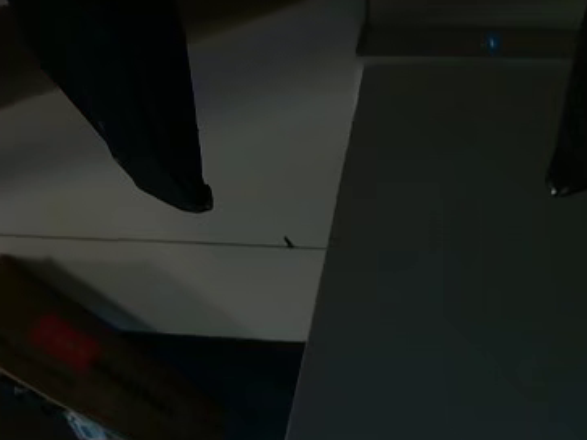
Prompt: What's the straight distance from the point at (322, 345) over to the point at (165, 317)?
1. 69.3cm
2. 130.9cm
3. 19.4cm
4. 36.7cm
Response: 1

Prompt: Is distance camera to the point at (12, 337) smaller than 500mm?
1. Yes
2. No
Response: 2

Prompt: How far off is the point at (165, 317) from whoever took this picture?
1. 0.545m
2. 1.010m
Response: 2

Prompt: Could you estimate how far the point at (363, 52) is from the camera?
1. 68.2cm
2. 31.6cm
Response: 1

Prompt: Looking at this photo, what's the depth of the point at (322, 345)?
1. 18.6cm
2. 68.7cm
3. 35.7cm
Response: 3

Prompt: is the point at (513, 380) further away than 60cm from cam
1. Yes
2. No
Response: 2

